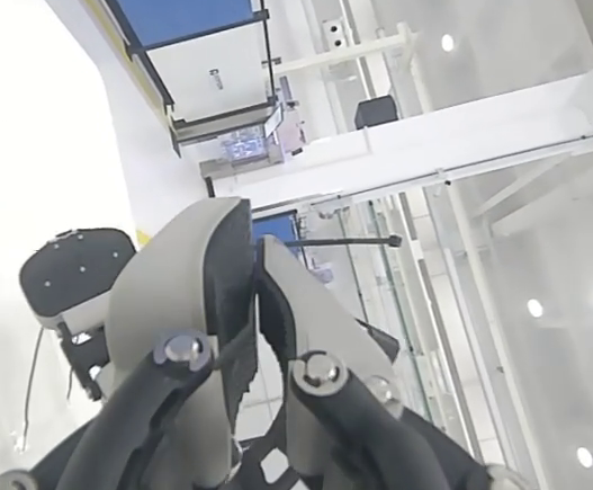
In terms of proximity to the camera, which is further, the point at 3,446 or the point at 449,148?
the point at 449,148

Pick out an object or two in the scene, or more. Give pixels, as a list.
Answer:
- zip tie [347,243]

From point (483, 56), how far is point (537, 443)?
3814 millimetres

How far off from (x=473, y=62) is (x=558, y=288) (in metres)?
2.172

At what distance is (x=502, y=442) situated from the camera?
571.8 cm

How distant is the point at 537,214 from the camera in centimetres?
482.6

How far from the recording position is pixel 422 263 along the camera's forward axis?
5912 mm

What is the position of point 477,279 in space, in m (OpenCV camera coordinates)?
(1.885, 0.364, 5.560)

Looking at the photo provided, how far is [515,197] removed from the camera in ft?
16.601

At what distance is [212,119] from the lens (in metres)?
4.418

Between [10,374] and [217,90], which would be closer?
[10,374]

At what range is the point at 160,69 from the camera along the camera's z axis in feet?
11.258

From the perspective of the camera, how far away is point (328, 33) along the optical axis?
216.40 inches

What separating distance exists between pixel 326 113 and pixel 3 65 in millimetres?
5361

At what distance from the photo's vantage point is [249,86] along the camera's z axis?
401.0 cm

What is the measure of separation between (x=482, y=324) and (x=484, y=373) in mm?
517

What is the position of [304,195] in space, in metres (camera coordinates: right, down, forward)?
(0.058, -0.409, 4.248)
